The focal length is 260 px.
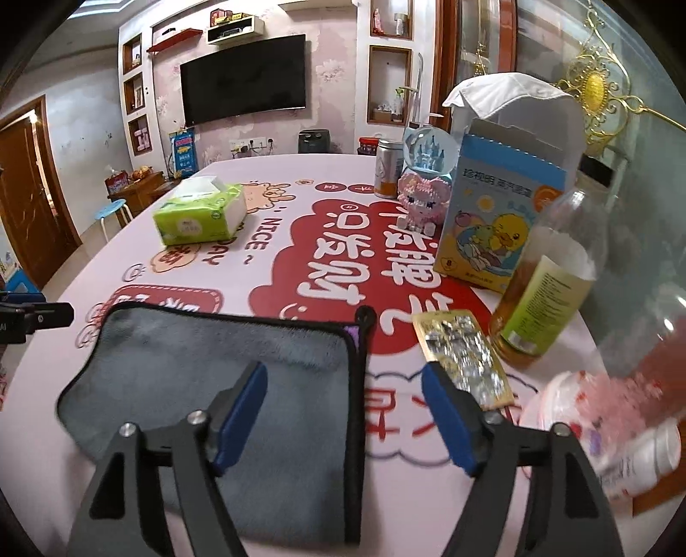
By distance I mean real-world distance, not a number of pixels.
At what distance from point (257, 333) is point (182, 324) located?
0.282 feet

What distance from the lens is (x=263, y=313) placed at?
266mm

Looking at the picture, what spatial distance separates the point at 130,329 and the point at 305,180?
1.569 feet

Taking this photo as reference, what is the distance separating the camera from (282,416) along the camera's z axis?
174mm

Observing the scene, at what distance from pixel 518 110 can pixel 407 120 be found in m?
1.611

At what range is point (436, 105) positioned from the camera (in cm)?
107.7

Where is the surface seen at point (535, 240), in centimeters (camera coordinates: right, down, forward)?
(15.4, -4.4, 16.8)

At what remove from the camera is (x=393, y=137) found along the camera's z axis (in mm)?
1645

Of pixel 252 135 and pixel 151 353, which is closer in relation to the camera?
pixel 151 353

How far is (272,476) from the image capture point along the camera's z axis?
0.136 metres

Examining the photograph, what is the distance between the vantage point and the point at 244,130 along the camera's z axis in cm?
175.9

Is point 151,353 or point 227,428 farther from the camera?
point 151,353

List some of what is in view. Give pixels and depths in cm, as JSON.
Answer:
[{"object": "foil blister pack", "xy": [463, 356], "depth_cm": 22.1}, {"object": "snow globe", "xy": [425, 150], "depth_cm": 39.8}, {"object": "pink toy", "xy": [422, 202], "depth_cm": 36.0}, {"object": "bottle", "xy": [540, 291], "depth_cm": 16.5}, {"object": "blue carton", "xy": [497, 232], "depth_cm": 24.9}]

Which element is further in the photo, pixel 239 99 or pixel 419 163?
pixel 239 99

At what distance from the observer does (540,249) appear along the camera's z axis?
0.162 meters

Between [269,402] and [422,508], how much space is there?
0.140m

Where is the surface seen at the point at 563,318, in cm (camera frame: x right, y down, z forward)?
(18.2, 2.0, 16.2)

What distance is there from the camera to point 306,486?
0.431ft
